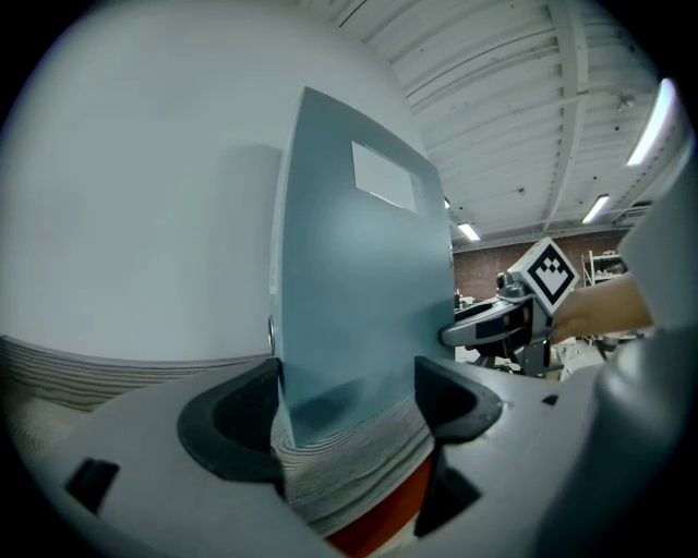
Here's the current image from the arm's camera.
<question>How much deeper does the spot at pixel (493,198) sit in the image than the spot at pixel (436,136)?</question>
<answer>95 cm.</answer>
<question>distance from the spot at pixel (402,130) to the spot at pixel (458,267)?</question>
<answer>508 cm.</answer>
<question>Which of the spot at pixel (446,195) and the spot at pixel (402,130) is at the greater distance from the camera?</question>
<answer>The spot at pixel (446,195).</answer>
